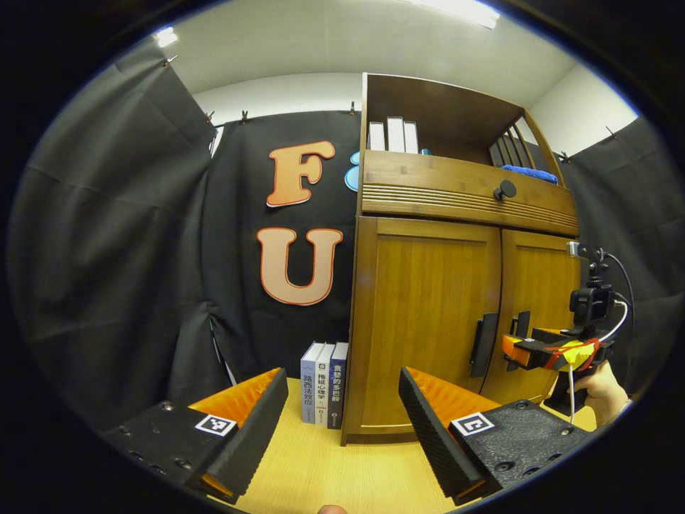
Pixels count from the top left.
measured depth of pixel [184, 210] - 28.4 in.
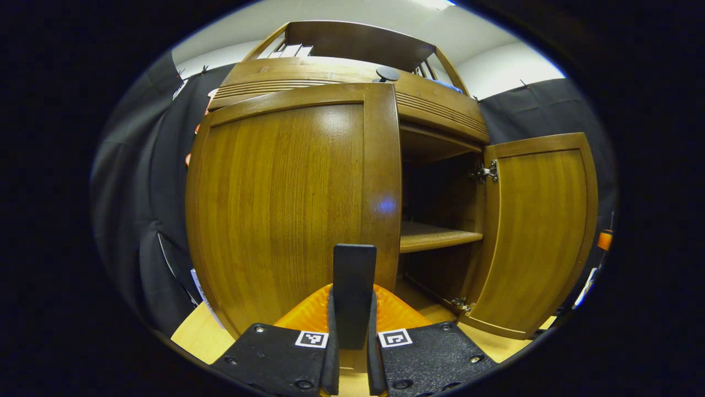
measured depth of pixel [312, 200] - 6.7 in.
